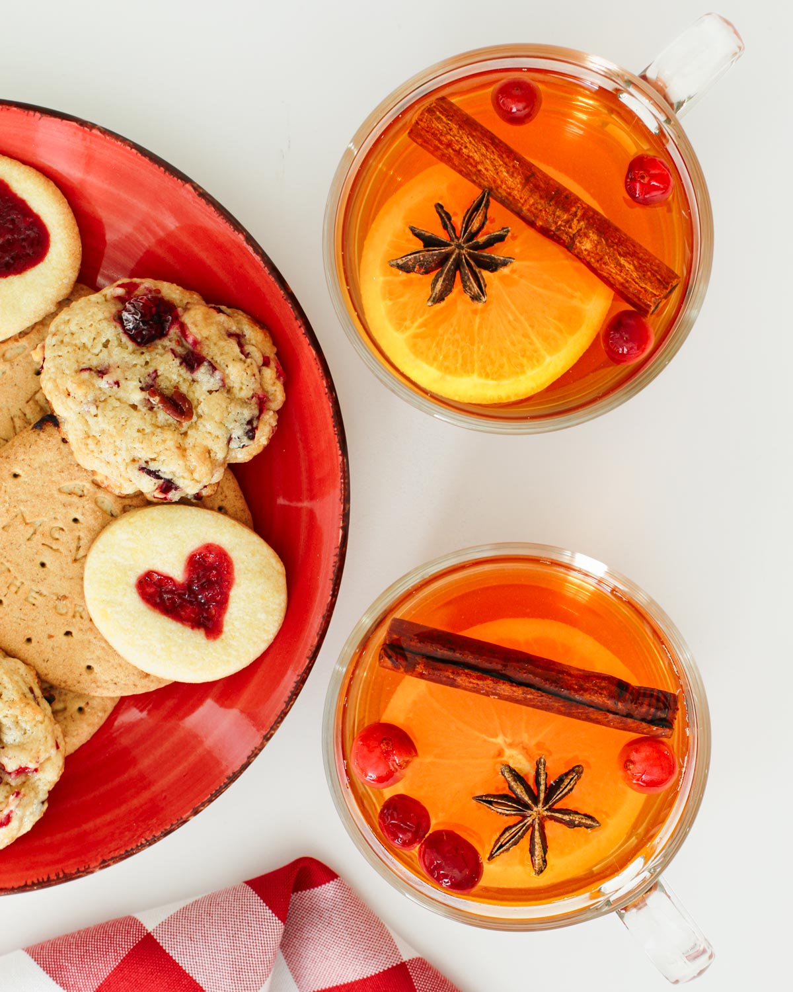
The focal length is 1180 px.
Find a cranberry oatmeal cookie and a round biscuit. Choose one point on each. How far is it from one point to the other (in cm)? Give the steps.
Cranberry oatmeal cookie: pixel (160, 388), depth ≈ 30.5 cm
Round biscuit: pixel (170, 559), depth ≈ 31.6 cm
Difference across the image ≈ 4.5 cm
Depth difference = 31.6 − 30.5 = 1.1 cm
Total distance = √(difference across the image² + depth difference²) = √(4.5² + 1.1²) = 4.6 cm
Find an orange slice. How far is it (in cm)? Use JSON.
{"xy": [519, 742], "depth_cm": 30.7}
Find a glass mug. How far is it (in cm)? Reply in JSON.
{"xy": [519, 740], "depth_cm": 30.7}
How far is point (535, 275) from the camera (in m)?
0.30
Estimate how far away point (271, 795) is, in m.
0.35
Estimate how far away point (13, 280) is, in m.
0.31
